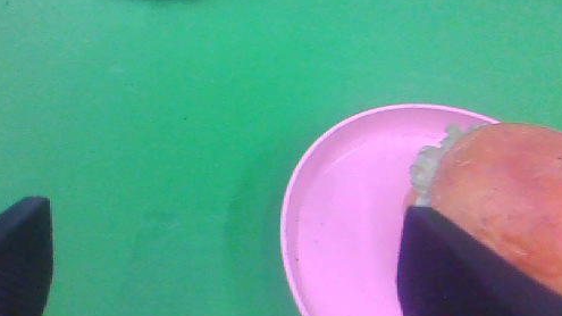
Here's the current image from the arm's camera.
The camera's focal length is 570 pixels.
Given the gripper's current pointing direction, how far ahead of the fingertips is the burger at pixel (527, 194)?
Answer: Approx. 14.3 centimeters
How far does the TCP still need to travel forward to reach the level of the pink plate at pixel (346, 239)?
Answer: Approx. 20.9 centimeters
What lateral correction lines the TCP up with the burger at pixel (527, 194)?
Answer: Right by 14.9 centimeters
Does aligning the hand with the pink plate at pixel (346, 239) involve moving right? Answer yes or no.
Answer: Yes
